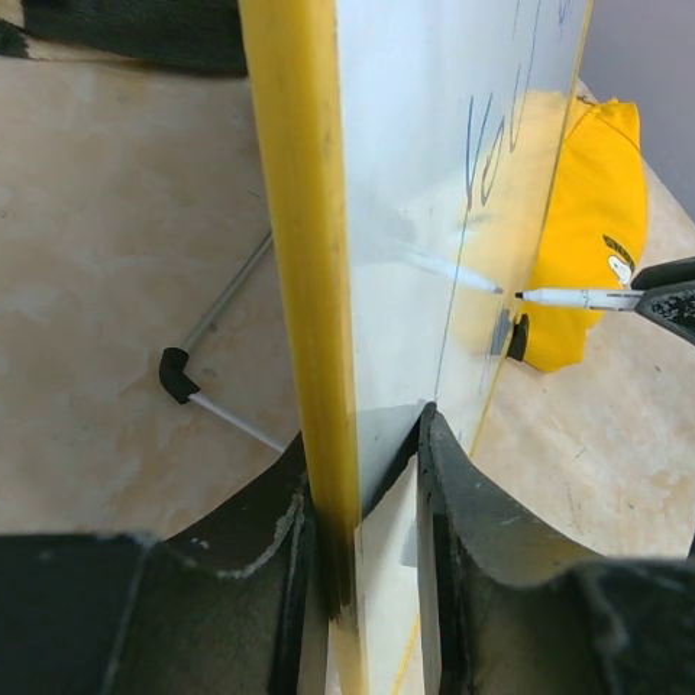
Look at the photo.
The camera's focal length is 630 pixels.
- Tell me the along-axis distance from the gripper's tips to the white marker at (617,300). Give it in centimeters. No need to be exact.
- The fingertips would draw level with the white marker at (617,300) after a forward move of 12 centimetres.
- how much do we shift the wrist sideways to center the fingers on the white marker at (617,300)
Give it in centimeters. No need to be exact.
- Measured left/right from the fingertips, the white marker at (617,300) sits 11 centimetres to the right.
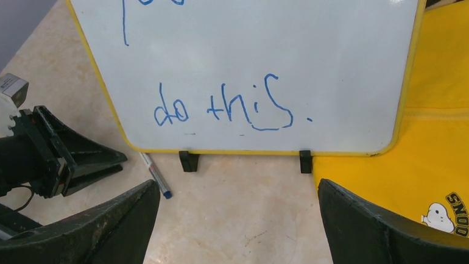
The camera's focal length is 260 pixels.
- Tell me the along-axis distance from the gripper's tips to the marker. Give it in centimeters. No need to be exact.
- The fingertips would draw level with the marker after a forward move of 14 centimetres.
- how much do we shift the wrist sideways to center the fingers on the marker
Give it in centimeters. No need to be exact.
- Measured left/right from the fingertips, the marker sits 13 centimetres to the left.
